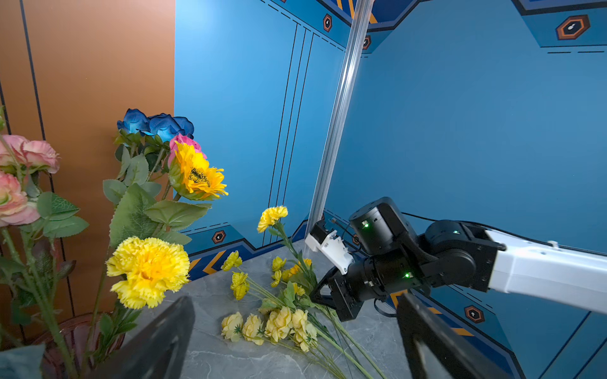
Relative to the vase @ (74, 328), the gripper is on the right.
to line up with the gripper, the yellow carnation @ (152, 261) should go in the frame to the right.
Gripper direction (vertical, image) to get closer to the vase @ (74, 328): down.
